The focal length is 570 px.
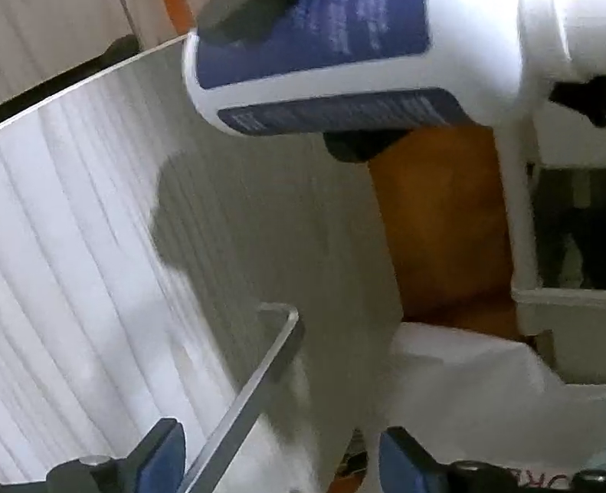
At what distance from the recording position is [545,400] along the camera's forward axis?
1.383 feet

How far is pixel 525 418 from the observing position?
1.382 feet

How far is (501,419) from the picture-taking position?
1.398 feet

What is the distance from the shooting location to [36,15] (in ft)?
0.982

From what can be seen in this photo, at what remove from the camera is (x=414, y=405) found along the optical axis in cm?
43.9

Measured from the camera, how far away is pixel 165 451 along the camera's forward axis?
118mm

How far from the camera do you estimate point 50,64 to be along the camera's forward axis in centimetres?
31.4

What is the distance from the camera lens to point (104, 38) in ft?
1.175
